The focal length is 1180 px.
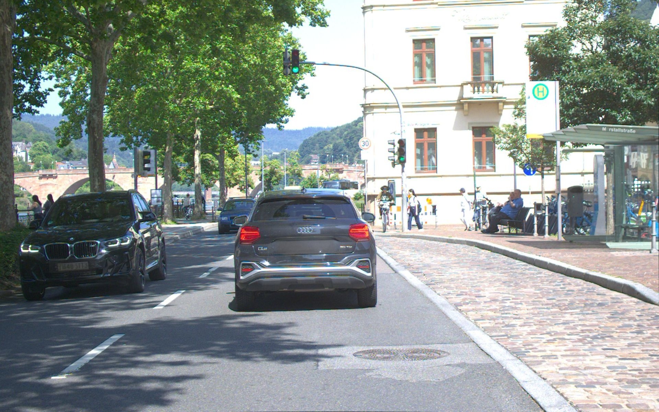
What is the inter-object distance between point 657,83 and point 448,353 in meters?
20.3

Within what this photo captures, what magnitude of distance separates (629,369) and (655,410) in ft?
5.21

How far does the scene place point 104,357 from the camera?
1094cm

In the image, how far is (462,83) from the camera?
54644 mm

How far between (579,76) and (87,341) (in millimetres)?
19748

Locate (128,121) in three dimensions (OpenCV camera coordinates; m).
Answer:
(-10.51, -4.23, 62.29)

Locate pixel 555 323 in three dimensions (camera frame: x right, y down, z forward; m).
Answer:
(2.39, 1.27, 12.36)

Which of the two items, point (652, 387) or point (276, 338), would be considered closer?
point (652, 387)

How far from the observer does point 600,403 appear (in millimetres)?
7880

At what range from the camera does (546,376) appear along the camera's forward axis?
354 inches

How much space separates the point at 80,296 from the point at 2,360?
24.6 ft

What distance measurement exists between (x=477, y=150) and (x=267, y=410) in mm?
47263

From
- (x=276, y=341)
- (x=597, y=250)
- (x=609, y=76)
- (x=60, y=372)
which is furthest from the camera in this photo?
(x=609, y=76)

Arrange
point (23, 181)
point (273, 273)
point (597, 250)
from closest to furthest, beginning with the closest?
point (273, 273) < point (597, 250) < point (23, 181)

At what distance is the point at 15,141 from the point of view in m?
25.4

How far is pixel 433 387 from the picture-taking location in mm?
8837

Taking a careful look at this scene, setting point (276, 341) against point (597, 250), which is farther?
point (597, 250)

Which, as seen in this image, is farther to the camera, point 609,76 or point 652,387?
point 609,76

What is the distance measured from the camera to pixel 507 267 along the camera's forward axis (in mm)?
20695

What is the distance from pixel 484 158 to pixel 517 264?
33585 millimetres

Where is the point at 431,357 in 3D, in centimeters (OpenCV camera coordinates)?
(94, 138, 1052)

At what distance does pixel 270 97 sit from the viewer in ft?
193

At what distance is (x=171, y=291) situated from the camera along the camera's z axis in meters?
18.5
